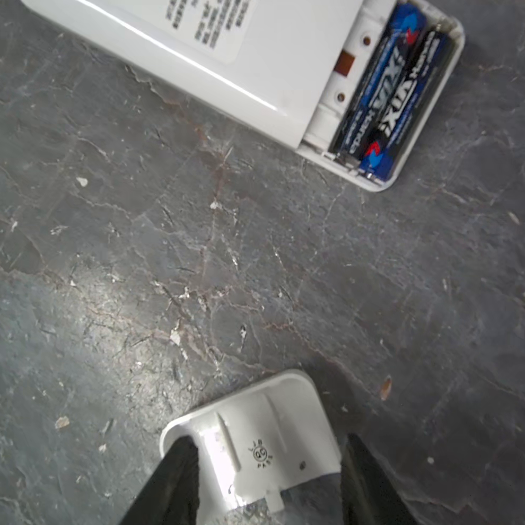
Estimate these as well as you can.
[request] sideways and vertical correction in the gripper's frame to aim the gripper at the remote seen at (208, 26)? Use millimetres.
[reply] left 16 millimetres / up 98 millimetres
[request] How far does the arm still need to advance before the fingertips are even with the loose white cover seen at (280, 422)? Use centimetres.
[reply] 2.4 centimetres
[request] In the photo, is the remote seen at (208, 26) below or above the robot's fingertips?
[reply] above
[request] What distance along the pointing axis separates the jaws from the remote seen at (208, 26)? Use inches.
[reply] 2.4 inches
